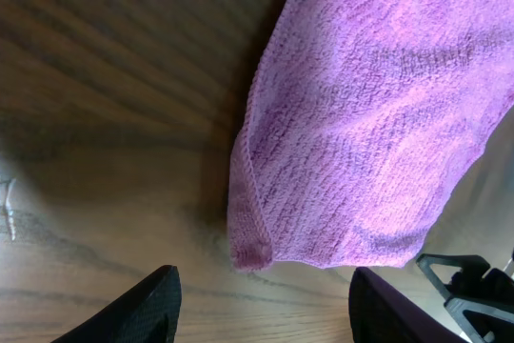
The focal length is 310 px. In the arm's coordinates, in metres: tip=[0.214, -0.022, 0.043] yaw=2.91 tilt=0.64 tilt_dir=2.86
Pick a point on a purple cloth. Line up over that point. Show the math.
Purple cloth: pixel (391, 80)
Spot straight below the gripper: (180, 196)
Error right in the picture ≈ 0.124 m
Error up in the picture ≈ 0.039 m
Picture right, in the arm's axes = (cos(yaw), sin(yaw)) = (cos(2.91), sin(2.91)) = (-0.973, 0.230)
Picture up, in the arm's axes = (-sin(yaw), cos(yaw)) = (-0.230, -0.973)
Move = error right × picture right + error up × picture up = 0.124 × (-0.973, 0.230) + 0.039 × (-0.230, -0.973) = (-0.130, -0.009) m
Goal = tip + move = (0.214, -0.022) + (-0.130, -0.009) = (0.084, -0.031) m
Length of the move = √((-0.130)² + (-0.009)²) = 0.130 m
Lined up before the move (within 0.02 m)? 0.130 ≥ 0.02, so no
